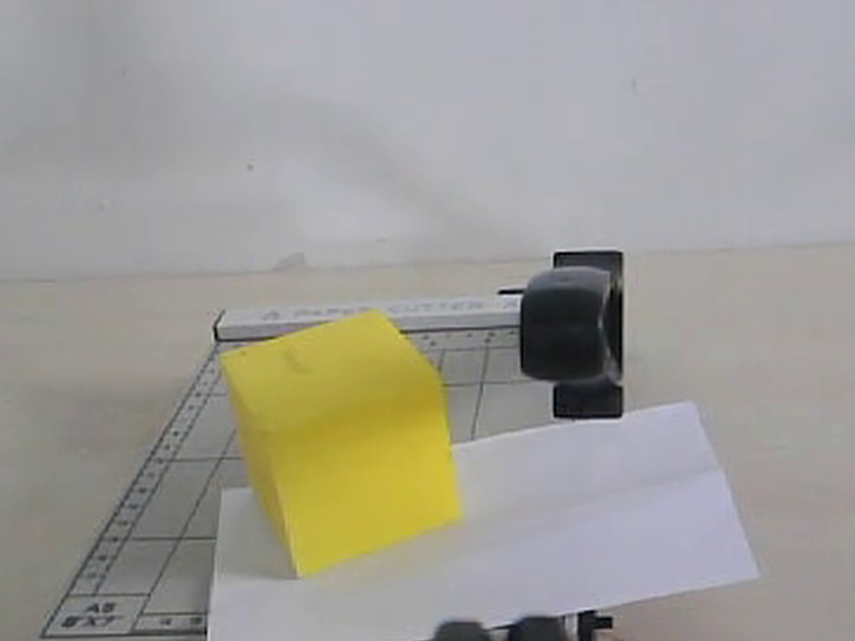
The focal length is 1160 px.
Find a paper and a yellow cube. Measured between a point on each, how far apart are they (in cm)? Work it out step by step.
Paper: pixel (585, 512), depth ≈ 40.5 cm
Yellow cube: pixel (337, 404), depth ≈ 37.3 cm
Gap in the image plane ≈ 9.0 cm
Depth gap = 40.5 - 37.3 = 3.2 cm
Total distance = sqrt(gap in the image plane^2 + depth gap^2) = sqrt(9.0^2 + 3.2^2) = 9.6 cm
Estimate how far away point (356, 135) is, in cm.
65.9
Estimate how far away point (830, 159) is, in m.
0.639
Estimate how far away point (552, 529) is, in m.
0.401
